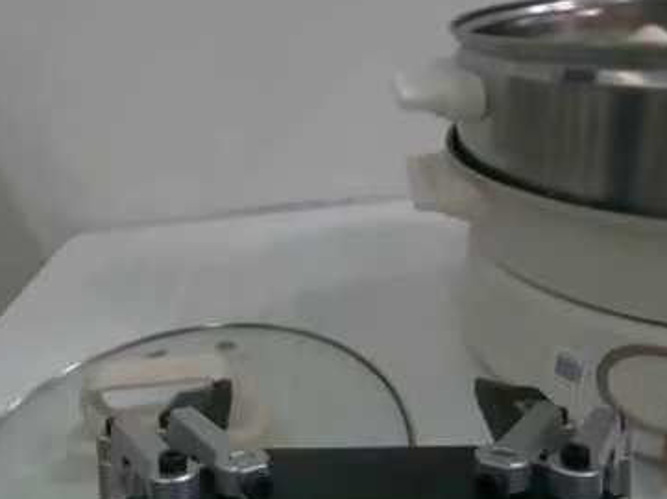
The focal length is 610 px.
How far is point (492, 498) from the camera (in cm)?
15.2
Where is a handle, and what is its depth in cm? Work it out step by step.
Position in the image: (438, 89)
Edge pixels: (394, 89), (483, 89)
Size in the image = 483 − 394 = 89 px
Physical size ≈ 5.0 cm
Distance = focal length × physical size ÷ size in the image = 610 × 5.0 ÷ 89 = 34.3 cm
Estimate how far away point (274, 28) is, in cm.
63.3
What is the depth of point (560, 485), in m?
0.15
